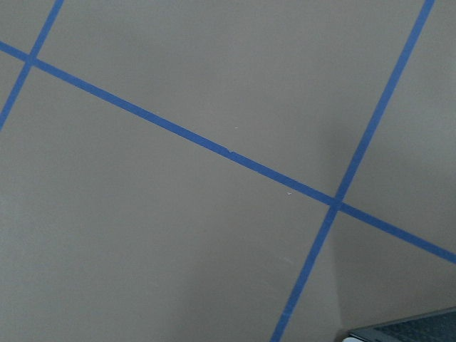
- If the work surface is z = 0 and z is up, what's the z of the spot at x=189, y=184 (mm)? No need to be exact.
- 0 mm.
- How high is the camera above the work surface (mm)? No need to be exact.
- 375 mm.
